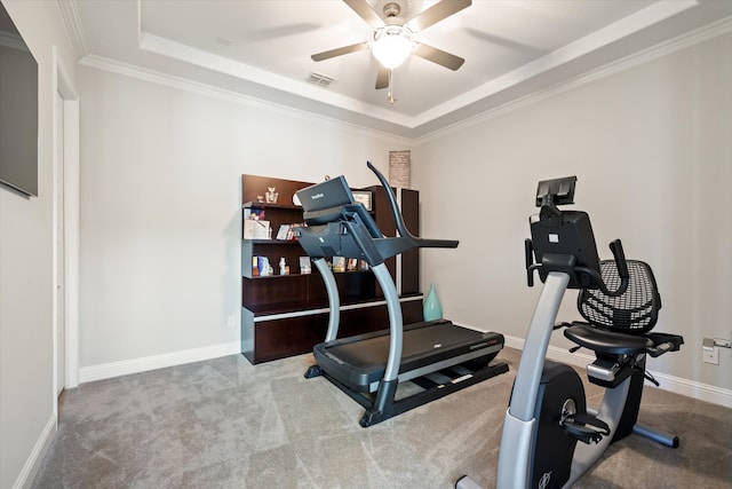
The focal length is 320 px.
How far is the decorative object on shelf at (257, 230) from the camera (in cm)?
334.0
